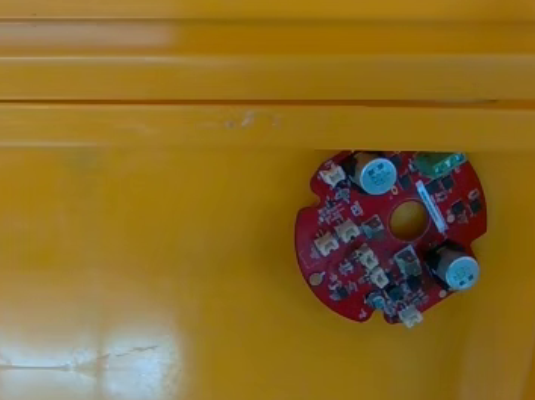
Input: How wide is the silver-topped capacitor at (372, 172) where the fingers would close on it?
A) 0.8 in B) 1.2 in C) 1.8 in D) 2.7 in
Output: A
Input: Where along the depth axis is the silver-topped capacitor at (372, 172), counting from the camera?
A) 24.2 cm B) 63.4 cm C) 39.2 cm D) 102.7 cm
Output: A
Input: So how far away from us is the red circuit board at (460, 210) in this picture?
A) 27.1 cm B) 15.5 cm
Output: A
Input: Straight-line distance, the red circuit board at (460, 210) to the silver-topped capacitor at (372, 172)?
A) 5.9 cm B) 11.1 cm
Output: A
